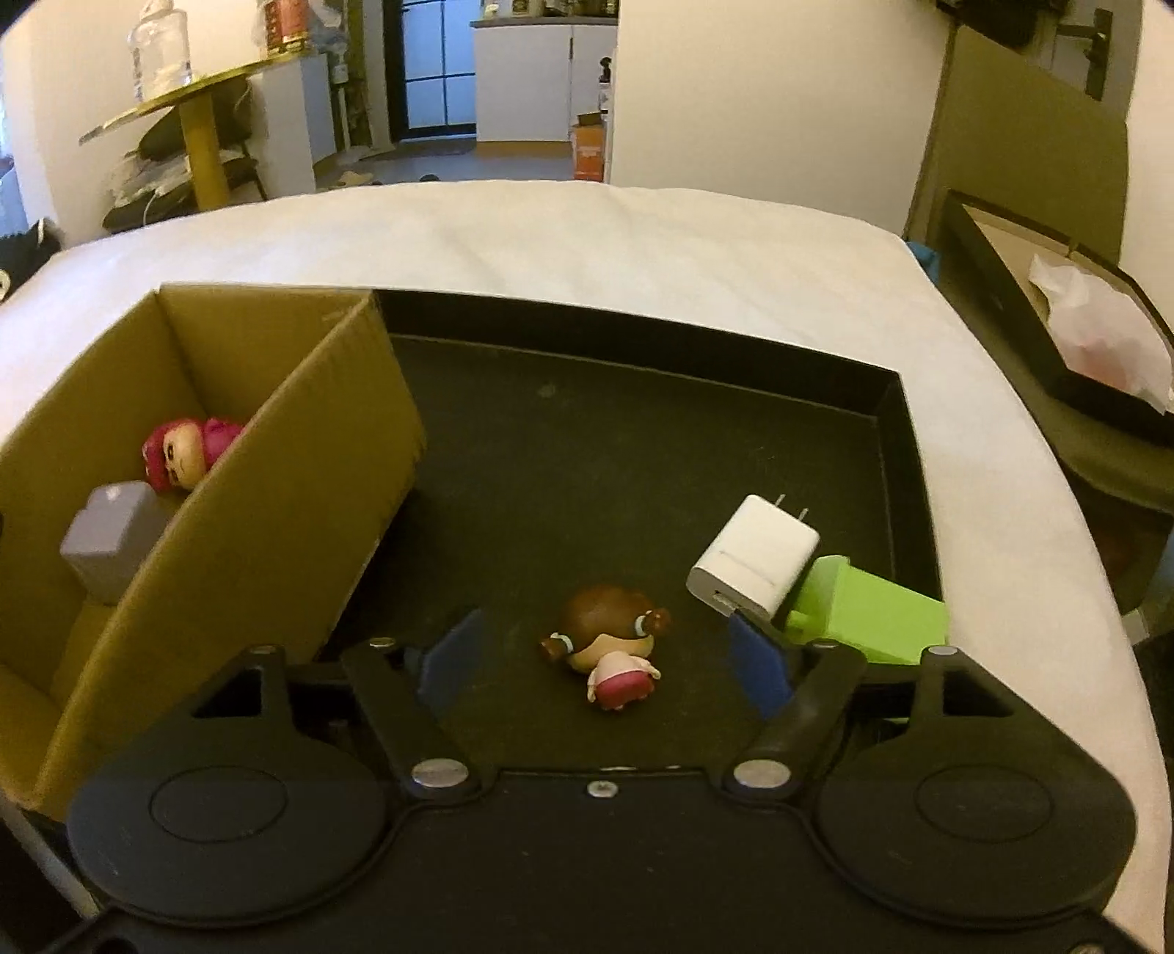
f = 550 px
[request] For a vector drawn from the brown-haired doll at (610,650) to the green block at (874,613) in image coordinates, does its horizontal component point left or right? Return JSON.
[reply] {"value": "right"}
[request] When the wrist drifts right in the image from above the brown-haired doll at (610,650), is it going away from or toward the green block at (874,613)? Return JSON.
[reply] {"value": "toward"}
